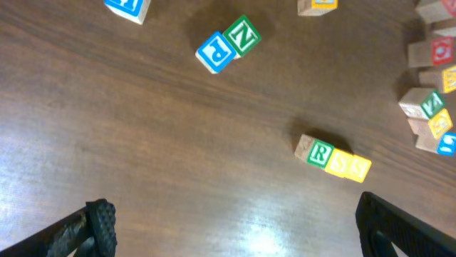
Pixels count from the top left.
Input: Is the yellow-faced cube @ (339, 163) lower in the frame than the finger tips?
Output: no
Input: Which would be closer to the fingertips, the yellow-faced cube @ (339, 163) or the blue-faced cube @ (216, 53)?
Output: the blue-faced cube
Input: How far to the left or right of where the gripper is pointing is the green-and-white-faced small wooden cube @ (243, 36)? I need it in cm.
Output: 1.6 centimeters right
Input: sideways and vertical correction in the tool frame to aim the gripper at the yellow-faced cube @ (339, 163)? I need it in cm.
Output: 14.0 centimeters right, 9.3 centimeters down
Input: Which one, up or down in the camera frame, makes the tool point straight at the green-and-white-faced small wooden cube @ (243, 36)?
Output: up
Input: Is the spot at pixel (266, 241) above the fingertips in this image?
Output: no
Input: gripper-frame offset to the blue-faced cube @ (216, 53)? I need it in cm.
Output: 1.1 centimeters left, 3.7 centimeters up, 17.2 centimeters forward
